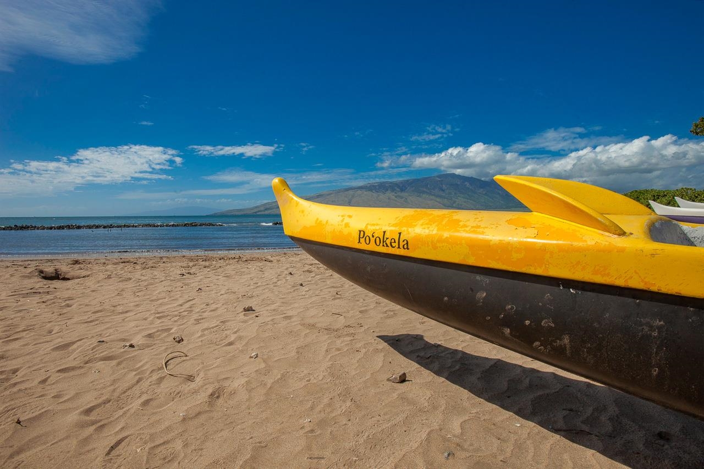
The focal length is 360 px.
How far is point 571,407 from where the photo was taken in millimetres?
2502

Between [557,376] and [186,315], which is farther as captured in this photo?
[186,315]

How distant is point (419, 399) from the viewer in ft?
8.37

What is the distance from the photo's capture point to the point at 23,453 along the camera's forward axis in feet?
6.49

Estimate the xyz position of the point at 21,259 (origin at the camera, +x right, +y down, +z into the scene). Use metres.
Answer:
(-10.79, 0.81, 11.84)

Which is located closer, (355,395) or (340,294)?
(355,395)

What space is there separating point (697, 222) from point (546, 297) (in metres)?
6.09

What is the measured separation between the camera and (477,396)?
262 centimetres

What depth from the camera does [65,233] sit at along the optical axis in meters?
28.7

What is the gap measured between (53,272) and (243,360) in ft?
22.2

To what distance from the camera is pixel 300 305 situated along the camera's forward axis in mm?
4957

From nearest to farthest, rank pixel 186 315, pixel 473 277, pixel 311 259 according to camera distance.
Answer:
pixel 473 277
pixel 186 315
pixel 311 259

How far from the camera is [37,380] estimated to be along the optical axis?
2807mm

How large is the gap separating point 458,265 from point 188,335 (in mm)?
3021

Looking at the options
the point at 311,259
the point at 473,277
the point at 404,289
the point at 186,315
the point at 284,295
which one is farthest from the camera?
the point at 311,259

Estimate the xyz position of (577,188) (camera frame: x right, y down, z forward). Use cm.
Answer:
(138, -28, 221)

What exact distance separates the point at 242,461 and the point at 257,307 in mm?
3046

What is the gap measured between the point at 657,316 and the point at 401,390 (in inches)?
67.6

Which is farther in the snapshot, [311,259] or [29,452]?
[311,259]

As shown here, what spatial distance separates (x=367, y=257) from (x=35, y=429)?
229 cm

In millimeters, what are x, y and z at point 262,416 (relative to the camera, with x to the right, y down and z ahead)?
(-571, 1156, 2305)

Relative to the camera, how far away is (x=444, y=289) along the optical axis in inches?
83.7

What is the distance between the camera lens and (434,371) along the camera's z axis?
3.01m
